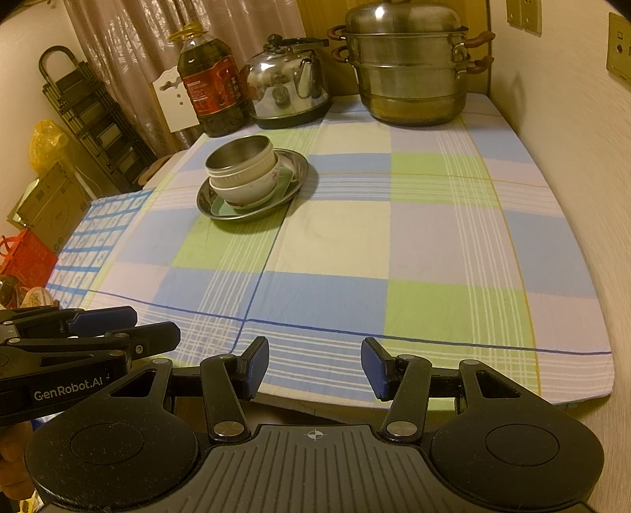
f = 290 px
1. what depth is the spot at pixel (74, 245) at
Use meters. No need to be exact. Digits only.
1.22
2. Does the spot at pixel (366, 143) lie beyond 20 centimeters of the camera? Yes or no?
Yes
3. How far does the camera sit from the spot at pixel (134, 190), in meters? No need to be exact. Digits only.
1.95
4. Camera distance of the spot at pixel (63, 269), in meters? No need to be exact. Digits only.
1.11
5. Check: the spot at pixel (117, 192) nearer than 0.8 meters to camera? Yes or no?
No
